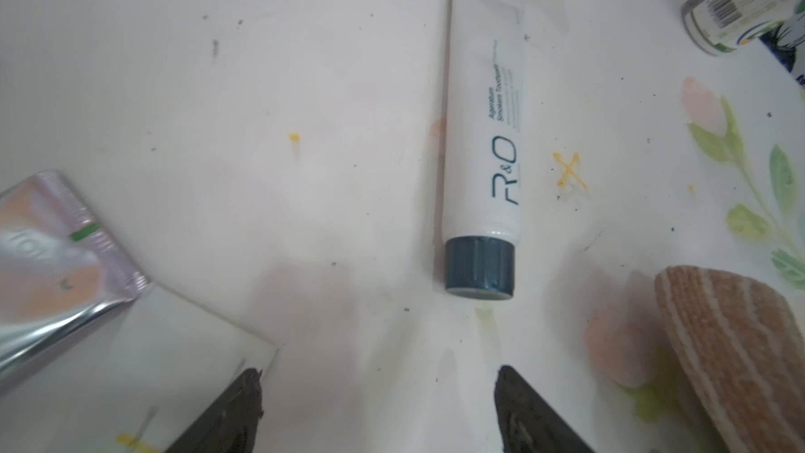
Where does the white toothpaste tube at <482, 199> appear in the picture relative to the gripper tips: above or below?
Above.
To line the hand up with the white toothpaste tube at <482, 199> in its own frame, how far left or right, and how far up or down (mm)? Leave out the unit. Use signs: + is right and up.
(41, 36)
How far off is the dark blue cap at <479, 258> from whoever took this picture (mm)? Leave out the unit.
123
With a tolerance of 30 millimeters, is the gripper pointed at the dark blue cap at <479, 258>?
Nope.
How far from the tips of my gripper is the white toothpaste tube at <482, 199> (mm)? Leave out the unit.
79
